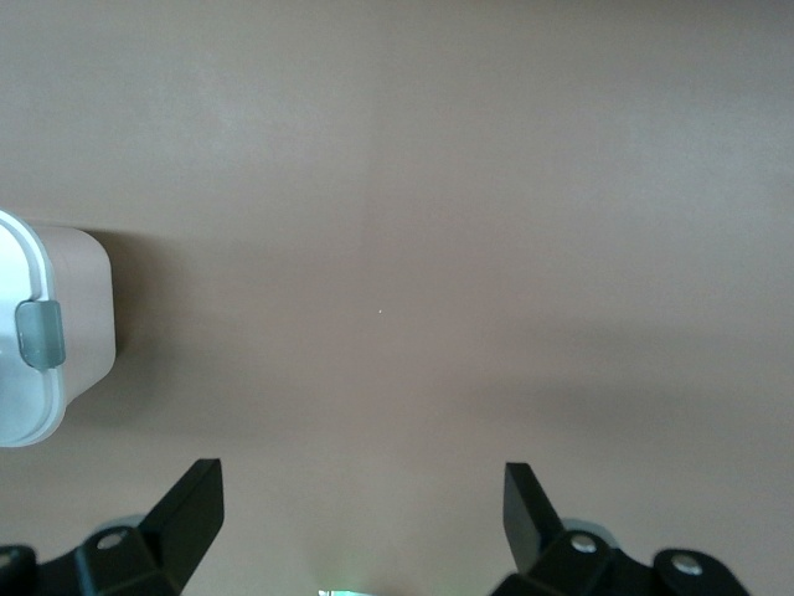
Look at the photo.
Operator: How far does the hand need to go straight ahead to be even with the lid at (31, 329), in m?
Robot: 0.269
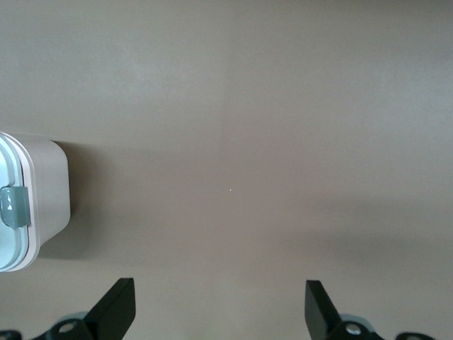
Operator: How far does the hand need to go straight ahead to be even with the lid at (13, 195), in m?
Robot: 0.268
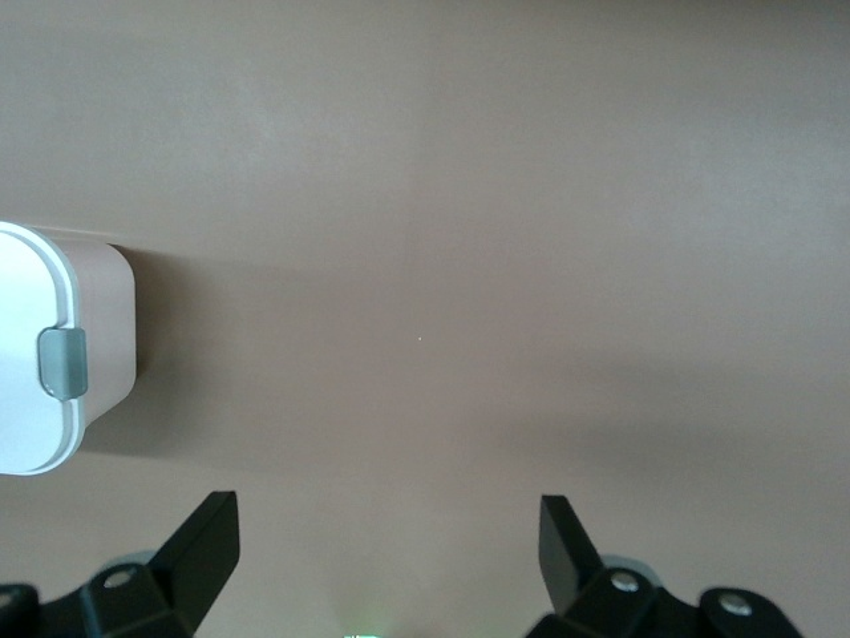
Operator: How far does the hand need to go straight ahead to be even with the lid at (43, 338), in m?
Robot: 0.271
